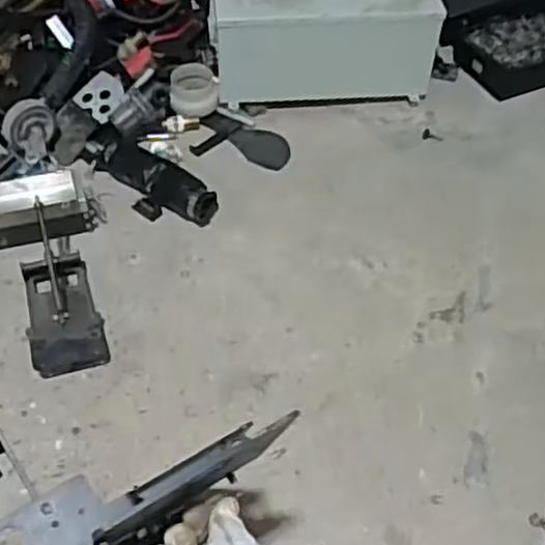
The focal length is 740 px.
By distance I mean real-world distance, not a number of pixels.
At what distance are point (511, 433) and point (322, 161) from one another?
2.053 feet

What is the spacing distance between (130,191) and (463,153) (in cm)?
63.7

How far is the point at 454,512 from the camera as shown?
97.5 centimetres

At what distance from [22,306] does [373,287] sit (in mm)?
575

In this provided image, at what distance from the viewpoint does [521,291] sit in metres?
1.223

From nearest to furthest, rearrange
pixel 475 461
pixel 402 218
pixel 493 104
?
pixel 475 461 < pixel 402 218 < pixel 493 104

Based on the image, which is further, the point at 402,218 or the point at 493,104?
the point at 493,104

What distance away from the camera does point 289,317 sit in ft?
3.867

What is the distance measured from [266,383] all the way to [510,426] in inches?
14.03

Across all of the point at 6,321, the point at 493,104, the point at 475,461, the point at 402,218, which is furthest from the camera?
the point at 493,104

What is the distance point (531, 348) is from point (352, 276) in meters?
0.303

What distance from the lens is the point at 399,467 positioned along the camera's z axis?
1.017 meters

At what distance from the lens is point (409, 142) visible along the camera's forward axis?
1460 mm

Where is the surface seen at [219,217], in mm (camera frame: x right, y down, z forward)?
(-96, -98, 1312)

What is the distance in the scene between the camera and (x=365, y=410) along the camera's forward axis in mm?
1080

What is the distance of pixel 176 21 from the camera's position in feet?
5.092

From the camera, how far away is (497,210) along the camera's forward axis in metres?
1.340

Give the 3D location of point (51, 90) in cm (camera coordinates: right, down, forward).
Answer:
(-43.2, -35.3, 143.6)

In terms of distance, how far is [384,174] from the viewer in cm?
141.0

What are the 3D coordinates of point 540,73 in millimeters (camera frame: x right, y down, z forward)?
(524, -389, 1482)

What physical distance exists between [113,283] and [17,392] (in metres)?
0.226

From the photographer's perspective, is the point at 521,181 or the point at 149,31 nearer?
the point at 521,181
